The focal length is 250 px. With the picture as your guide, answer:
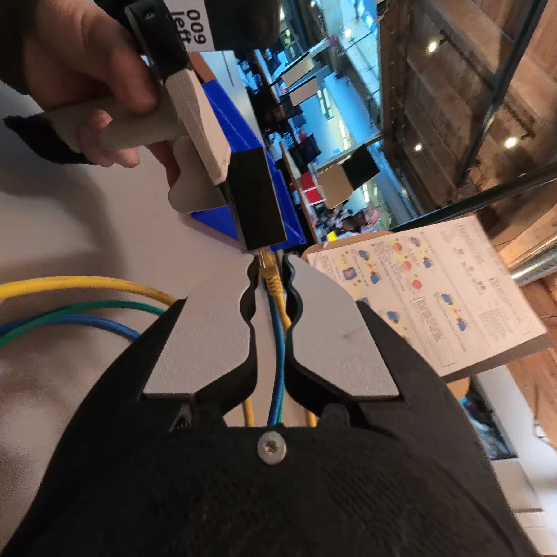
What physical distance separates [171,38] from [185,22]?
89mm

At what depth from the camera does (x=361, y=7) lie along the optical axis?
188.82 inches

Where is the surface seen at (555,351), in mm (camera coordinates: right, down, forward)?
(4373, 1155, 4112)

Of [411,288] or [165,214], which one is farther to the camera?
[411,288]

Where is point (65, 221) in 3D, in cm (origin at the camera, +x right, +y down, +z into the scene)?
(-17.0, -4.6, 19.4)

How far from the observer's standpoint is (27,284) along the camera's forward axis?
97 millimetres

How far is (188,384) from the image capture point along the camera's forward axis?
6.6 centimetres

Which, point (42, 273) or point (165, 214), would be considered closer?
point (42, 273)

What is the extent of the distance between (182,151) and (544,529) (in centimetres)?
844.3

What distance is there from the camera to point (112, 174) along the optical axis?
25.5 cm

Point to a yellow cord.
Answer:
(272, 282)

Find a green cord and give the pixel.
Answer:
(70,311)

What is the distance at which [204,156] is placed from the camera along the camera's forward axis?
0.118 m

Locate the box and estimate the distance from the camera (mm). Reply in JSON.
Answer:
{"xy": [256, 201], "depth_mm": 132}

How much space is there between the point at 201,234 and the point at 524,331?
0.645m

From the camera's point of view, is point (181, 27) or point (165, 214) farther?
point (165, 214)

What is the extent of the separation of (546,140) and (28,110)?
15.850ft

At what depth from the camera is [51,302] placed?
0.540 ft

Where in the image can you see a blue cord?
(278, 346)

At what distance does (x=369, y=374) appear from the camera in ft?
0.230

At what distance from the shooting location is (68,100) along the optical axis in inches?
6.27
